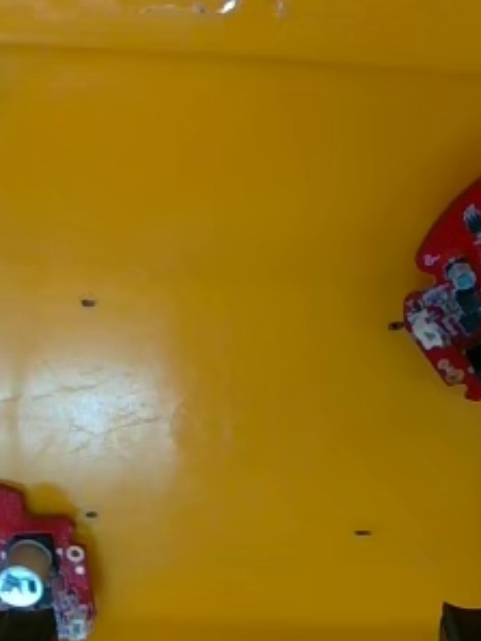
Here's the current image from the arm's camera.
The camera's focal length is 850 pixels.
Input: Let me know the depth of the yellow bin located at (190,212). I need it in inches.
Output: 9.5 in
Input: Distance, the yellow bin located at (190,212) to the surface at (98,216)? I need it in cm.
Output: 2.7 cm
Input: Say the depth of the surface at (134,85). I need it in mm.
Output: 223 mm
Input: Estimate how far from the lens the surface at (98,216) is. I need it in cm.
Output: 24.3 cm
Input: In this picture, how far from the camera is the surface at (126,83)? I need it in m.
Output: 0.222 m
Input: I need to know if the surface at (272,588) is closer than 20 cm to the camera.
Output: no
